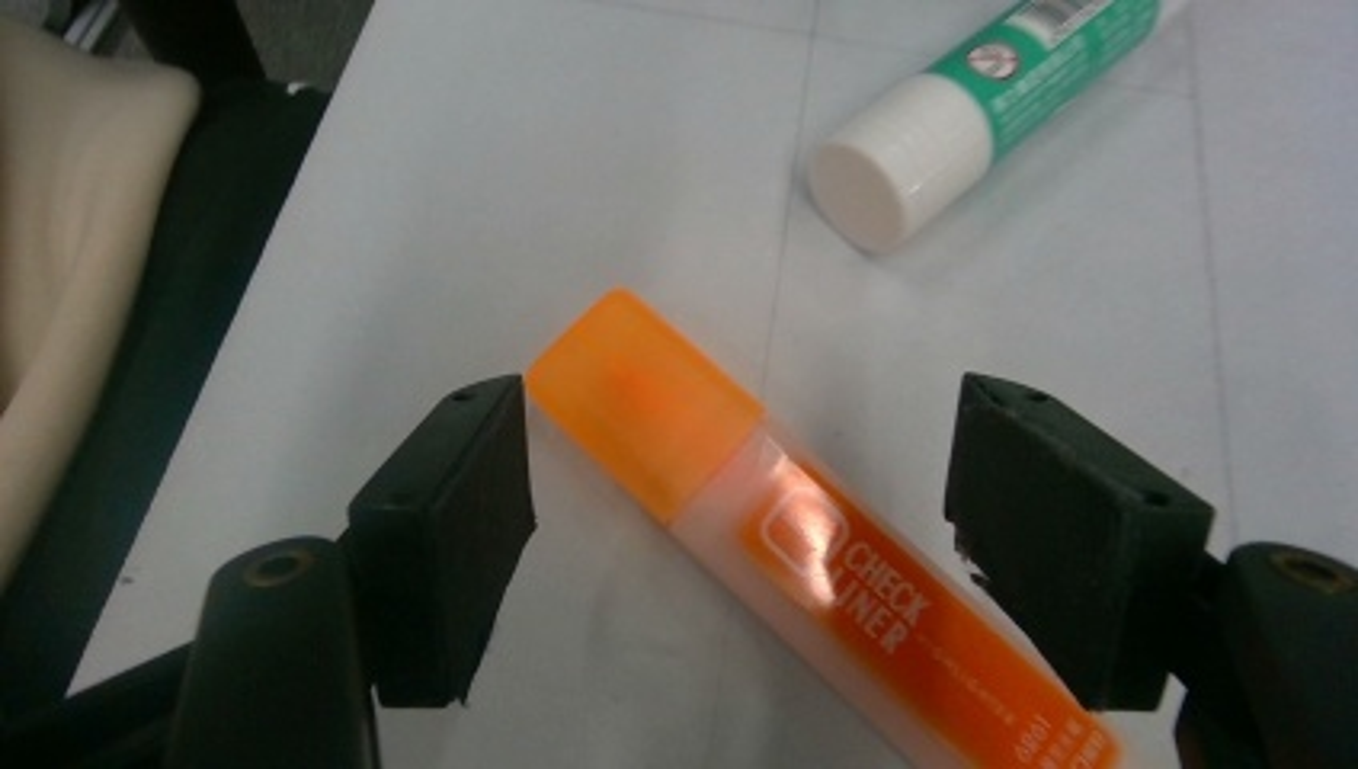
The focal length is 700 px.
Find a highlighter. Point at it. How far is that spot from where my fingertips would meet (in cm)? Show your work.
Where the fingertips would meet: at (732, 424), depth ≈ 11.2 cm
Highlighter: at (959, 696), depth ≈ 10.5 cm
Ahead = object depth − fingertip depth = 10.5 − 11.2 = -0.7 cm
Right of the fingertips ≈ 3.4 cm
Down from the fingertips ≈ 4.1 cm
Total distance = √(ahead² + right² + down²) = √((-0.7)² + 3.4² + 4.1²) = 5.4 cm
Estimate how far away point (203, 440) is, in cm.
13.3
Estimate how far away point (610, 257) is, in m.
0.147
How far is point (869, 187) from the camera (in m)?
0.133
